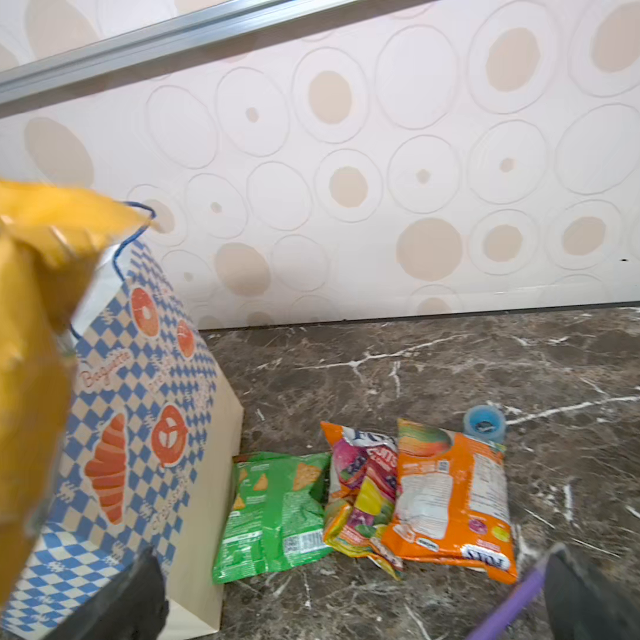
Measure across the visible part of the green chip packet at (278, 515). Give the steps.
Physical span ≈ 10.5 cm
Opposite edges: (227, 517), (324, 515)
Span in pixels = √((324 - 227)² + (517 - 515)²) = 97 px
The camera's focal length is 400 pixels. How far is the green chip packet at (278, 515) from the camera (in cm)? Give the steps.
Distance = focal length · physical span / span in pixels = 400 · 10.5 / 97 = 43.3 cm
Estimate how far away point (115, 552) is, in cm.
28.3
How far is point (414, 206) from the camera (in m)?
0.591
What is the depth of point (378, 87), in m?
0.498
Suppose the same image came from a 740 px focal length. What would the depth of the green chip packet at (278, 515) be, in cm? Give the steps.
Distance = focal length · physical span / span in pixels = 740 · 10.5 / 97 = 80.1 cm
